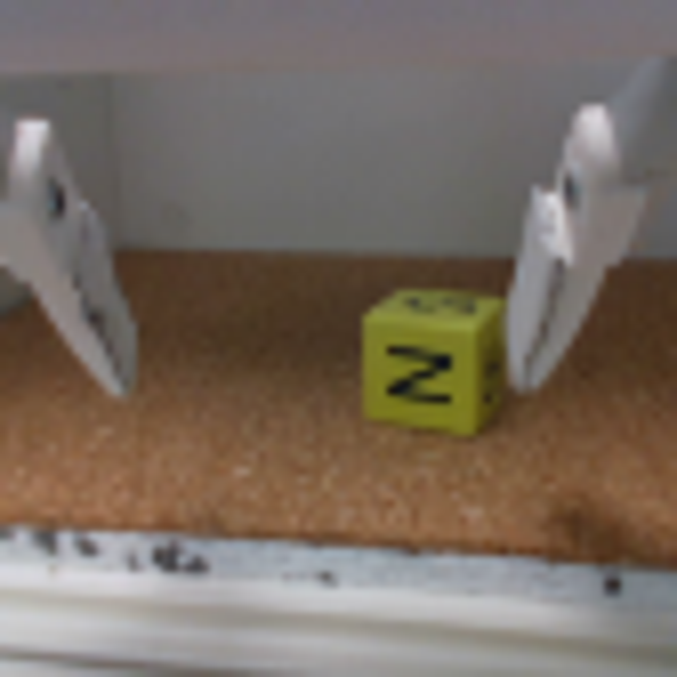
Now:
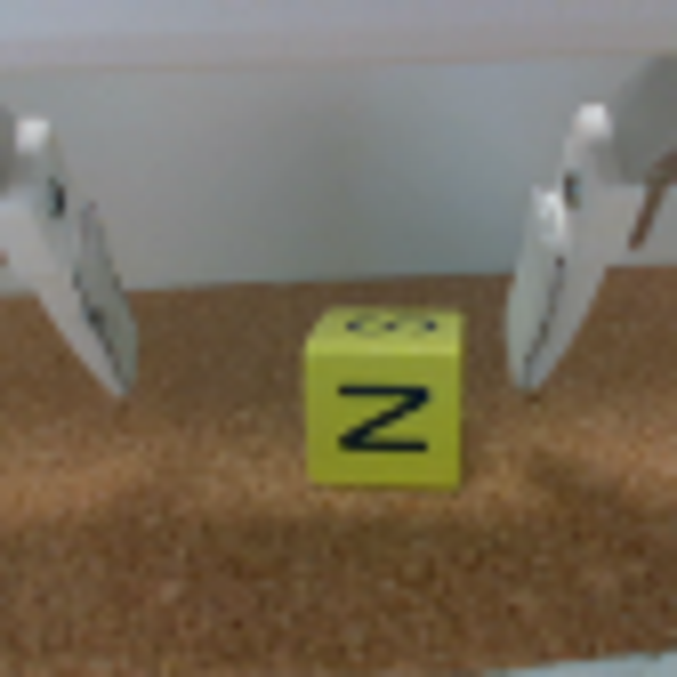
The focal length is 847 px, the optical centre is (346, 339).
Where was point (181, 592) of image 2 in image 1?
[248, 475]
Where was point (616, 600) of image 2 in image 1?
[543, 525]
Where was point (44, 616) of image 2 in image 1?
[158, 476]
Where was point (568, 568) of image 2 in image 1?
[523, 500]
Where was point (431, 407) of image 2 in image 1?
[455, 370]
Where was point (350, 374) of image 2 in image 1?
[396, 340]
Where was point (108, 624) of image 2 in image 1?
[195, 487]
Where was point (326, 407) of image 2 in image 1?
[377, 363]
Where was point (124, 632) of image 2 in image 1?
[203, 493]
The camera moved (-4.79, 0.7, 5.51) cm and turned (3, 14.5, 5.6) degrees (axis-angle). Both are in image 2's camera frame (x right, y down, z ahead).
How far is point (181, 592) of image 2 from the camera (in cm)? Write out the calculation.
In image 1: (248, 475)
Lens distortion: small
Without the rotation = (248, 475) rotated by (-3, -14.5, -5.6) degrees = (35, 552)
Disparity in x = 35 - 181 = -146 px
Pixels from centre = 35 - 346 = -311 px
Depth = (focal length · move right - pixels from centre · move ahead) / disparity = (847 · (-4.79) - (-311) · 5.51) / (-146) = (-4057.13 - (-1713.61)) / (-146) = -2343.52 / (-146) = 16.1 cm
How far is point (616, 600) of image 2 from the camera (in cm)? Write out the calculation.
In image 1: (543, 525)
Lens distortion: small
Without the rotation = (543, 525) rotated by (-3, -14.5, -5.6) degrees = (345, 557)
Disparity in x = 345 - 616 = -271 px
Pixels from centre = 345 - 346 = -1 px
Depth = (focal length · move right - pixels from centre · move ahead) / disparity = (847 · (-4.79) - (-1) · 5.51) / (-271) = (-4057.13 - (-5.51)) / (-271) = -4051.62 / (-271) = 15.0 cm
